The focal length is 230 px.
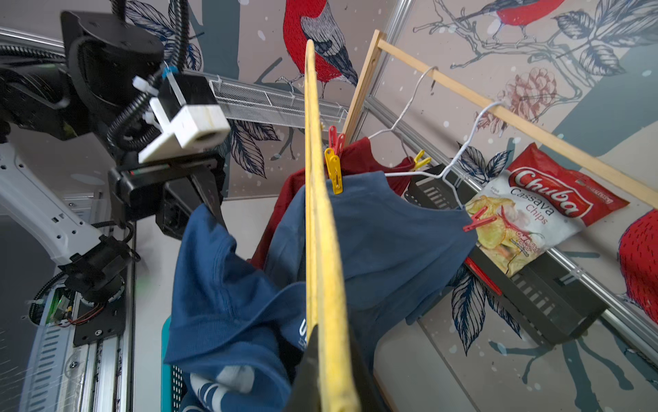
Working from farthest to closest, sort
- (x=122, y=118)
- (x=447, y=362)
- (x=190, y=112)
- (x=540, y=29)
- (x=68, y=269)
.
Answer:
(x=447, y=362) > (x=540, y=29) > (x=68, y=269) > (x=122, y=118) > (x=190, y=112)

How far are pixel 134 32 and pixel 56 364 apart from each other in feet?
1.807

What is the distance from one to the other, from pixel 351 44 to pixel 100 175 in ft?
2.706

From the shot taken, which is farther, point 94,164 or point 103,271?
point 94,164

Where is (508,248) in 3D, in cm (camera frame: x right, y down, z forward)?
(35.0, 8.1, 45.3)

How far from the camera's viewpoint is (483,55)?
1.916 ft

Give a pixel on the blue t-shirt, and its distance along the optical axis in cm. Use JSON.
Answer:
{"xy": [391, 231], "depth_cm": 39.7}

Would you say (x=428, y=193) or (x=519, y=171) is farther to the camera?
(x=428, y=193)

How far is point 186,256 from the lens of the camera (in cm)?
20.1

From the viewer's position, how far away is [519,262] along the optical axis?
1.485 feet

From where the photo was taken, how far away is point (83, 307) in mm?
469

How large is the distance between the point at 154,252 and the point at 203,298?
1.781 ft

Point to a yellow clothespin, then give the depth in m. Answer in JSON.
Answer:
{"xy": [334, 175], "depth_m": 0.306}

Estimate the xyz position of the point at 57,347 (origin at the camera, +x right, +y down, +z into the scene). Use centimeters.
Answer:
(-50.3, 24.6, 42.5)

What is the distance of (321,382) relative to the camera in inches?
2.44

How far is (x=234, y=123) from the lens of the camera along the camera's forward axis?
72.7 cm

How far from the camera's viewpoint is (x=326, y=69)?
756mm

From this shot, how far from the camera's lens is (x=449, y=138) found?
0.674 meters

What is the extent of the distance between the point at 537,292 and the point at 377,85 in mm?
732
